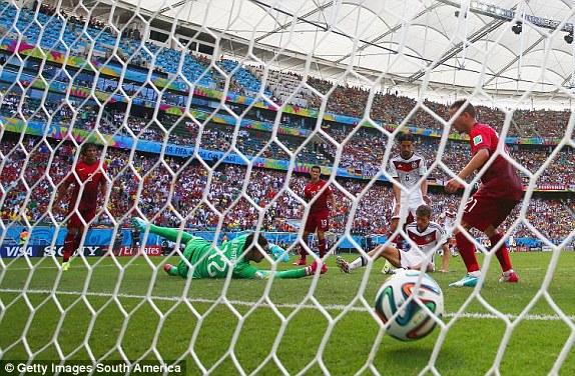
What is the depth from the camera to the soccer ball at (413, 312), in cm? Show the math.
Opposite edges: (408, 269), (408, 341)
True span across the line of sight ~ 30.6 cm
Span in the image = 341 - 269 = 72 px
Focal length ~ 470 px
Depth = focal length * true span / span in the image = 470 * 30.6 / 72 = 199.8 cm
